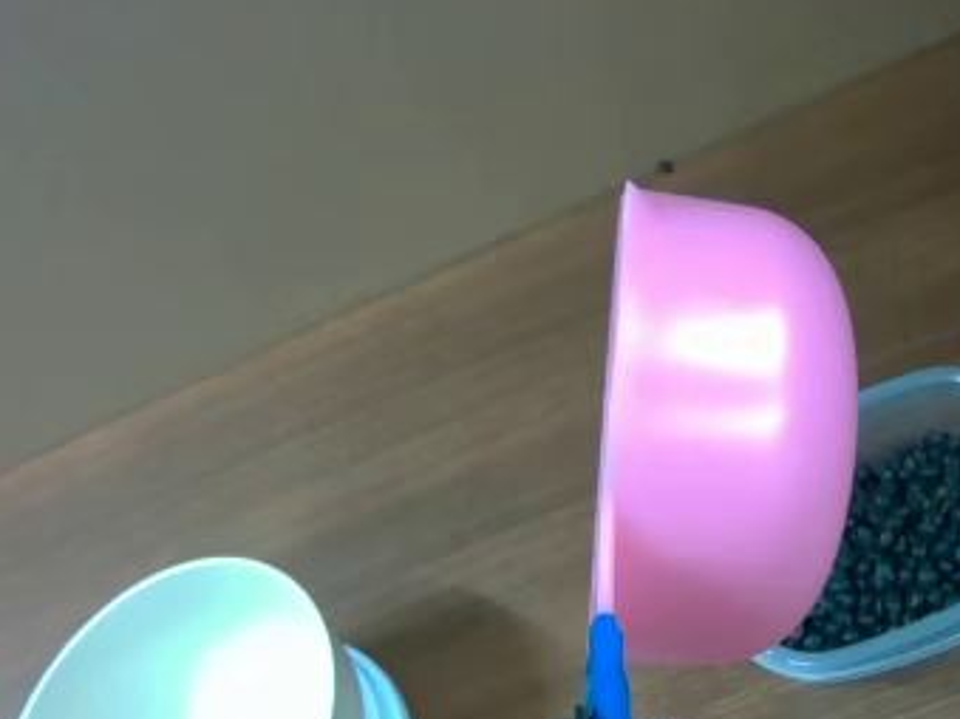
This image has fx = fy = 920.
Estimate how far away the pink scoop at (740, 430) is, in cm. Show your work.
Physical size: about 3.0 cm
Opposite edges: (603, 421), (852, 439)
Size in pixels = sqrt((852 - 603)^2 + (439 - 421)^2) = 250 px
Depth = focal length * physical size / size in pixels = 920 * 3.0 / 250 = 11.0 cm
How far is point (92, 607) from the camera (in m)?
0.589
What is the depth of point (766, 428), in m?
0.108
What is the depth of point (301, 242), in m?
0.618
